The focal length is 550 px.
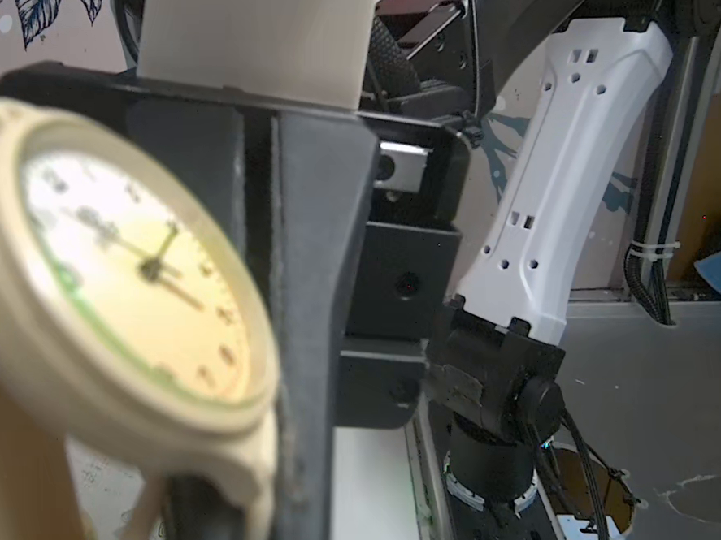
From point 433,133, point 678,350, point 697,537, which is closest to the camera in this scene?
point 433,133

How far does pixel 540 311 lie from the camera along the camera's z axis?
38.0cm

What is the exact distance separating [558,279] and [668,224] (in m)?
0.391

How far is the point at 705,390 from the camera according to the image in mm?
588

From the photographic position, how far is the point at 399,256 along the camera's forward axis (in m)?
0.131

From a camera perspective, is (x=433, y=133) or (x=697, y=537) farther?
(x=697, y=537)

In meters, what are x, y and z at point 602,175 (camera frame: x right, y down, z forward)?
(0.152, -0.057, 0.387)

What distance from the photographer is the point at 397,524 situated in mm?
432

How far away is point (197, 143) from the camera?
86mm

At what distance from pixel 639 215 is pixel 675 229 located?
0.127 feet

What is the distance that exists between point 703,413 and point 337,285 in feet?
1.930

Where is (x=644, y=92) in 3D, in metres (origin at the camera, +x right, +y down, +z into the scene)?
(0.174, -0.105, 0.381)

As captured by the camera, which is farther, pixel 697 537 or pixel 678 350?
pixel 678 350

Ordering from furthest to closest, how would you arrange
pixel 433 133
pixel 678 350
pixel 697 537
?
pixel 678 350, pixel 697 537, pixel 433 133

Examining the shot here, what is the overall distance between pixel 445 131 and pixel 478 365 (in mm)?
278

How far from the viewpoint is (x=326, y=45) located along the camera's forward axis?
4.34 inches

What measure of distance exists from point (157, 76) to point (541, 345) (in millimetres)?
325

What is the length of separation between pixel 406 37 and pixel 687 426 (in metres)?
0.456

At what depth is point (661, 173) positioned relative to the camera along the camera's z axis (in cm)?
67.8

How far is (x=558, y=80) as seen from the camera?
15.17 inches

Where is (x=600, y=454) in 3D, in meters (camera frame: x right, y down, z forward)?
(0.200, 0.149, 0.507)

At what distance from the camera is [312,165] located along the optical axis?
3.53 inches
